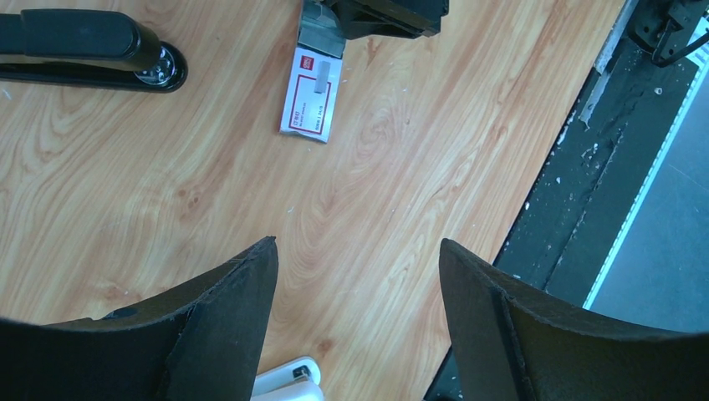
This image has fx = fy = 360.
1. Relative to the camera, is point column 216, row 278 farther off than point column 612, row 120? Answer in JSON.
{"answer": false}
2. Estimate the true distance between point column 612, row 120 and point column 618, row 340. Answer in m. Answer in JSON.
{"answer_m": 0.410}
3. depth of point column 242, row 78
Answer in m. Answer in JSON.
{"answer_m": 0.284}
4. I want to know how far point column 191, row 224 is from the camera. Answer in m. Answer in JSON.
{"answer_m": 0.284}
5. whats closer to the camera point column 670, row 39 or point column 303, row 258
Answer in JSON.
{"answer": "point column 303, row 258"}
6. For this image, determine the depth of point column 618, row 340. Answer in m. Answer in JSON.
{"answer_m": 0.048}
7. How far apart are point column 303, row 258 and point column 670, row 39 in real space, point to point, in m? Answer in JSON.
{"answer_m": 0.433}
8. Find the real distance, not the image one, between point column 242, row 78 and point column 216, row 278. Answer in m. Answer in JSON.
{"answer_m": 0.228}
